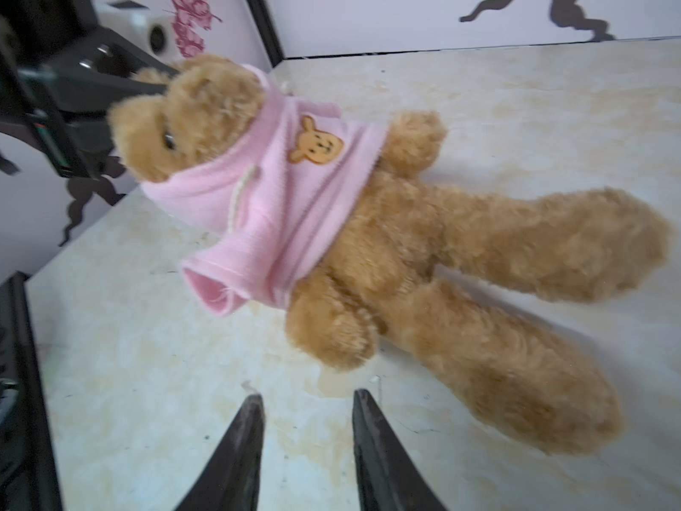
1. Say the depth of the small pink fleece shirt at x=263, y=186. Report lengths in cm. Leave out the unit.
14.8
2. Say the depth of pixel x=84, y=440. Report lengths in cm. Leave out the unit.
25.3
3. Say the depth of pixel x=121, y=362. Report lengths in cm. Leave out the unit.
29.4
4. Say the depth of pixel x=424, y=273. Report lengths in cm. Leave out the unit.
16.3
